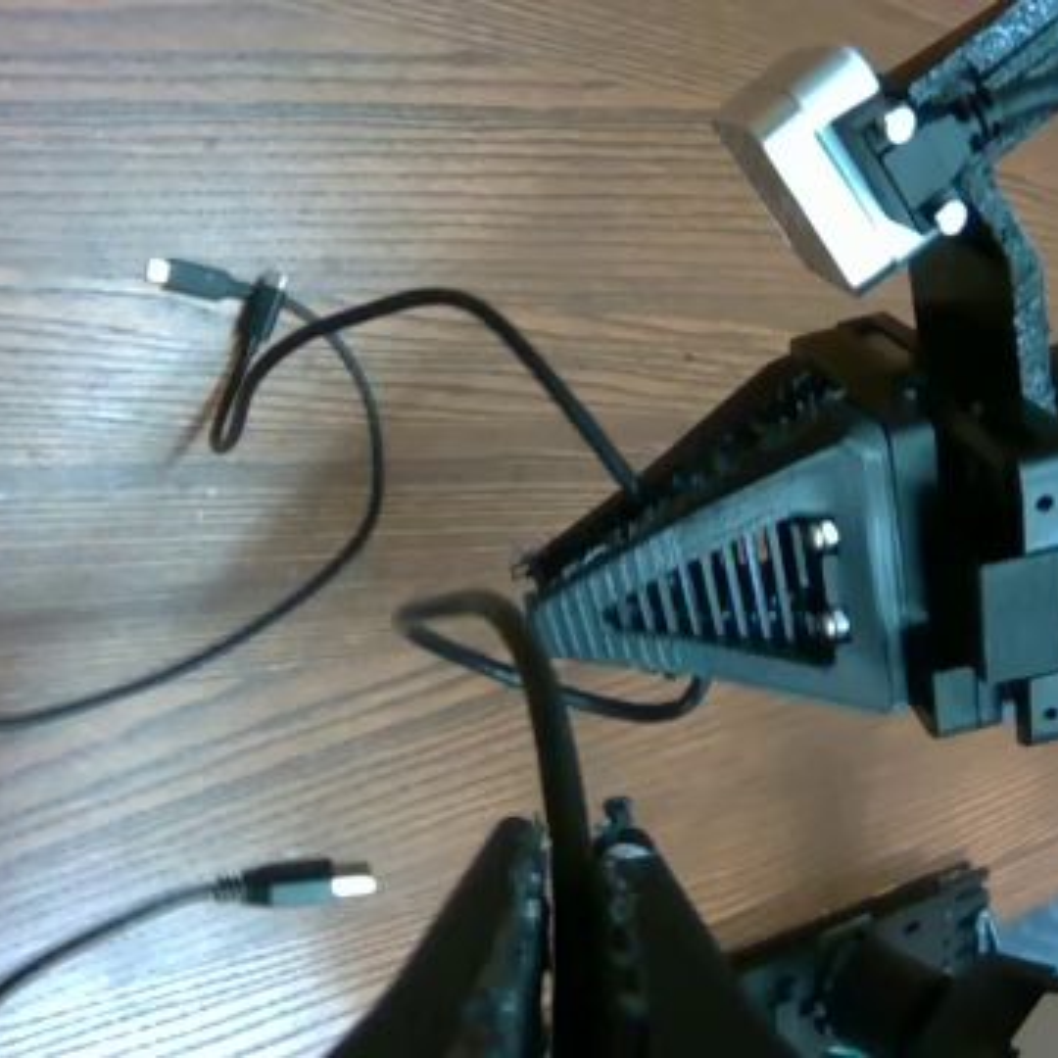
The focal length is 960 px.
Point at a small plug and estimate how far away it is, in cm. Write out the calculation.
Position in the image: (301, 883)
Opposite edges: (218, 887), (370, 878)
Size in the image = sqrt((370 - 218)^2 + (887 - 878)^2) = 152 px
Physical size ≈ 6.7 cm
Distance from the camera = focal length * physical size / size in the image = 960 * 6.7 / 152 = 42.3 cm
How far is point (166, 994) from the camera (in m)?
0.395
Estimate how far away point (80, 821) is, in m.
0.375
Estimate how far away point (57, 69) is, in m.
0.358
